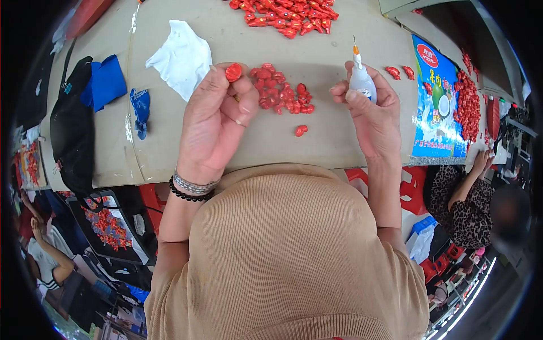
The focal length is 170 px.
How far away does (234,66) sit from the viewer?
0.136 meters

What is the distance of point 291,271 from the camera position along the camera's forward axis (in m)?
0.149

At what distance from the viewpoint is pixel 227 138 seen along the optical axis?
186 mm

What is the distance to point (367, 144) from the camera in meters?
0.215

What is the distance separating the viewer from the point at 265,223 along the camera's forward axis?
0.598ft

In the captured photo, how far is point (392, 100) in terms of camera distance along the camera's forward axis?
0.166 meters

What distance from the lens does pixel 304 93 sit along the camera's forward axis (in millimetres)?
223

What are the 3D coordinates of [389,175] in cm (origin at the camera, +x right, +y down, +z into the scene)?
(16.9, -0.5, 22.5)

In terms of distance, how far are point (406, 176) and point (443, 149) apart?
0.995 metres

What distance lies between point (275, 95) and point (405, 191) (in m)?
1.368

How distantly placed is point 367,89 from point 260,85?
13.6cm

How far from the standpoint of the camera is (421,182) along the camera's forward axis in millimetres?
764

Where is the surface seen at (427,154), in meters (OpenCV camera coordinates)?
(0.378, -0.061, 0.315)

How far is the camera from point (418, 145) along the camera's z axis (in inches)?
11.73

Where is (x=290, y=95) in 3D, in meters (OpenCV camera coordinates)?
(0.016, -0.109, 0.211)

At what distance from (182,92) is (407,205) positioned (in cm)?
122.0

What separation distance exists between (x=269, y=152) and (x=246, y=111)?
0.363 feet
